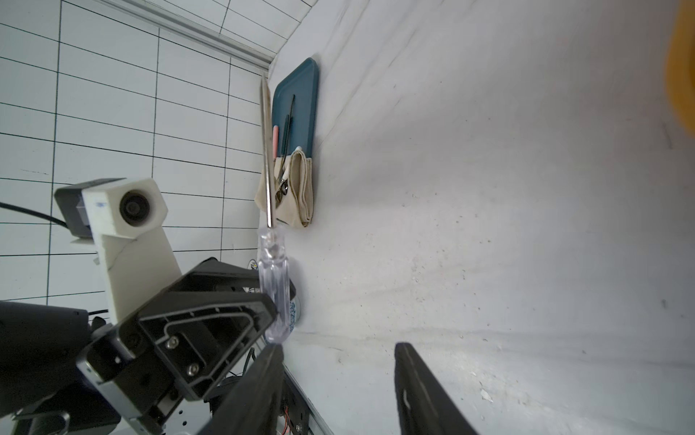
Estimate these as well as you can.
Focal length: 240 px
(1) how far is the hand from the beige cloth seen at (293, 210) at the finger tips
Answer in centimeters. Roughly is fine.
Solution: 41
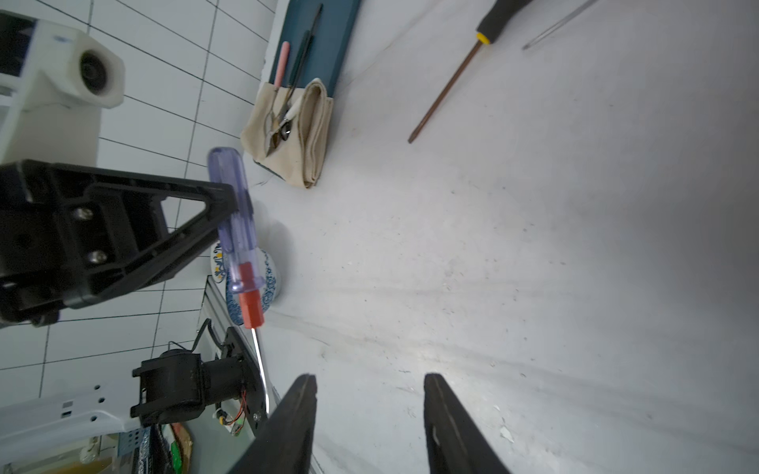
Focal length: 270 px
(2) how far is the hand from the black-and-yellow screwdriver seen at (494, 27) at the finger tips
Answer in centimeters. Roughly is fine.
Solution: 26
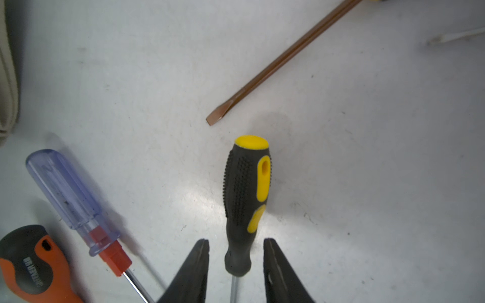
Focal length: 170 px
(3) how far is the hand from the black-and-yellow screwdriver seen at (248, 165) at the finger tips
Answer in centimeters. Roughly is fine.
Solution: 5
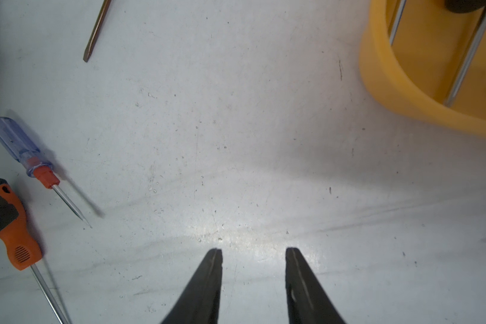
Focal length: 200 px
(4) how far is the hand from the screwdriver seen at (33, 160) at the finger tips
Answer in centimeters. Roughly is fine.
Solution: 27
